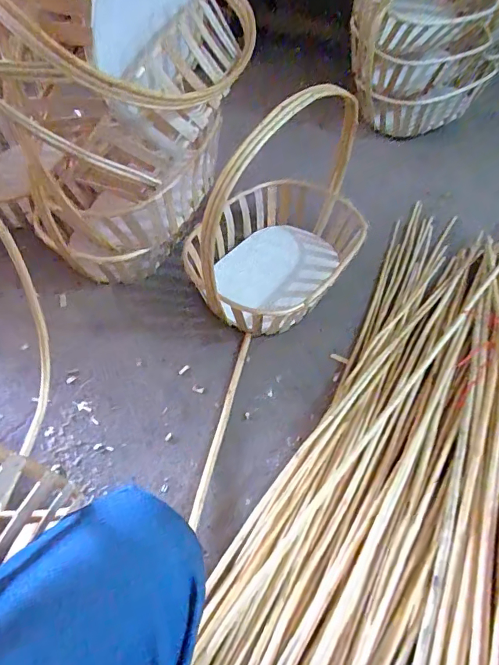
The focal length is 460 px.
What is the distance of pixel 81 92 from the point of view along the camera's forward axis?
592mm

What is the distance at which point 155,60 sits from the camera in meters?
0.641

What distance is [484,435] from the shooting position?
2.382ft

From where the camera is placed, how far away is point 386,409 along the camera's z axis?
786 millimetres

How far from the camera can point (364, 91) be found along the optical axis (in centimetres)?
130.6

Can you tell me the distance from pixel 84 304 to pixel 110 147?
1.227 ft

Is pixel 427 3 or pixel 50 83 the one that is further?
pixel 427 3

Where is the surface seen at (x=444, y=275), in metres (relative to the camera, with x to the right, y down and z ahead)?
(0.425, -0.124, 1.003)

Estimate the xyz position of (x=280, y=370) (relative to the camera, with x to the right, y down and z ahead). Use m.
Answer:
(0.058, 0.072, 0.873)

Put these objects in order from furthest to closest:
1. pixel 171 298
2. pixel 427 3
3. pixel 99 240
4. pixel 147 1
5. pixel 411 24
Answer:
pixel 427 3
pixel 411 24
pixel 171 298
pixel 99 240
pixel 147 1

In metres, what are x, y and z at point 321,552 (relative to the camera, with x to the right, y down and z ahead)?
(0.102, 0.311, 0.658)

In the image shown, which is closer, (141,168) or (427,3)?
(141,168)

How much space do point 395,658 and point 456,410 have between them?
37.4 centimetres

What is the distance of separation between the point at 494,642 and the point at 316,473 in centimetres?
29.3

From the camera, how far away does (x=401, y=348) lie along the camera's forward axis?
87.0 cm

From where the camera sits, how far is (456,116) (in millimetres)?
1355

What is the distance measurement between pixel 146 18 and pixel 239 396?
0.627 m

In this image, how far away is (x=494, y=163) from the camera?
1290 millimetres

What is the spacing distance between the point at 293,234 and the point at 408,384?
43.9 cm

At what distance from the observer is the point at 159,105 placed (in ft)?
1.947

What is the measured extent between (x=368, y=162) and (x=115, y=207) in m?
0.953

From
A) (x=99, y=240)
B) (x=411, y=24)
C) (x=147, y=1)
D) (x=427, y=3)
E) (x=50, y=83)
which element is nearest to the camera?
(x=50, y=83)

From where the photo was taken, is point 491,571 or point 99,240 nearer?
point 491,571
